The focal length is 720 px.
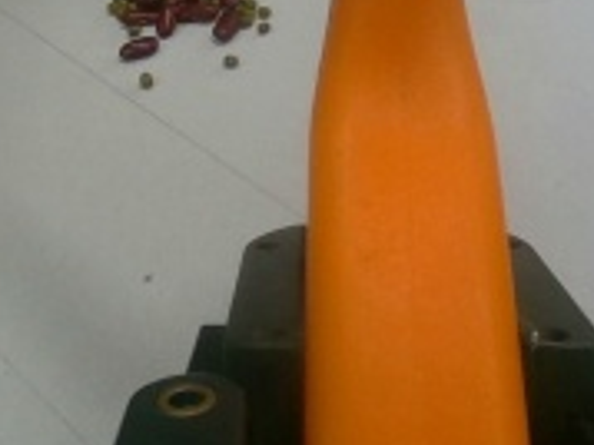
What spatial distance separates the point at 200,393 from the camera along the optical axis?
73 mm

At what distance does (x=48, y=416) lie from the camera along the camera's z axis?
0.193 metres

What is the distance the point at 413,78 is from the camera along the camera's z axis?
0.093 m

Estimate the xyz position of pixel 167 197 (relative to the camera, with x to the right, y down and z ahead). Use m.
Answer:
(-0.042, -0.008, 0.237)

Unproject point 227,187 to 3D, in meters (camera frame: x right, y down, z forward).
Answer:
(-0.023, -0.011, 0.239)

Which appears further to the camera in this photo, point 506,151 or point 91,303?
point 506,151

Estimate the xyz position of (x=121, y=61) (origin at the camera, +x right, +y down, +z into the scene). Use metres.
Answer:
(-0.067, -0.061, 0.279)

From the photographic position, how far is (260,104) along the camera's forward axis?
26.2 centimetres

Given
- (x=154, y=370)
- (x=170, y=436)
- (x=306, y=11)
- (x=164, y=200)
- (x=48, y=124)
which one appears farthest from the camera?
(x=306, y=11)

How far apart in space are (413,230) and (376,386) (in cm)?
1.9

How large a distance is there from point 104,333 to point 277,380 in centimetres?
14.2

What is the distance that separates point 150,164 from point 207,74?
0.155 ft

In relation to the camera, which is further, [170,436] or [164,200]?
[164,200]

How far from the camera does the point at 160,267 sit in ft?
0.725

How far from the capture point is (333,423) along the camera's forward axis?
0.236 ft

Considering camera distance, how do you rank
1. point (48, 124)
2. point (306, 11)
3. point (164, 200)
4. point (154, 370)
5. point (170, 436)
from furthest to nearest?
point (306, 11) → point (48, 124) → point (164, 200) → point (154, 370) → point (170, 436)

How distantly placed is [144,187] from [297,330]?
169 millimetres

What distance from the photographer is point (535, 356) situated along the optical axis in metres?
0.076

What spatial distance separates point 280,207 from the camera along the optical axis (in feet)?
0.765

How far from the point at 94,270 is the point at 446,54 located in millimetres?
154

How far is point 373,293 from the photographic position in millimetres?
78

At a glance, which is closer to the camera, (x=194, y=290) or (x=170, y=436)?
(x=170, y=436)

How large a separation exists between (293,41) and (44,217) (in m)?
0.116
